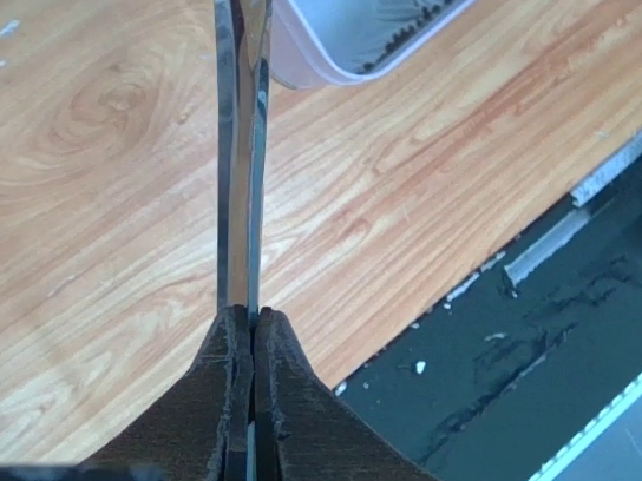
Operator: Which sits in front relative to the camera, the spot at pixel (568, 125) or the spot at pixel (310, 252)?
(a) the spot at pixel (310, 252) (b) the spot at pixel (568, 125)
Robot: (a) the spot at pixel (310, 252)
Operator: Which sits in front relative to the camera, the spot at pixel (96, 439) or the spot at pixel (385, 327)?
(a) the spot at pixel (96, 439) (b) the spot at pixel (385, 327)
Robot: (a) the spot at pixel (96, 439)
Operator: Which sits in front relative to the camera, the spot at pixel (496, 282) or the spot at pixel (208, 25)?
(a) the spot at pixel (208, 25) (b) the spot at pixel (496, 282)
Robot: (a) the spot at pixel (208, 25)
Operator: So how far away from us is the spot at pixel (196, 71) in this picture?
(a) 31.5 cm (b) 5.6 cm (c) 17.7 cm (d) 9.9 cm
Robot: (a) 31.5 cm
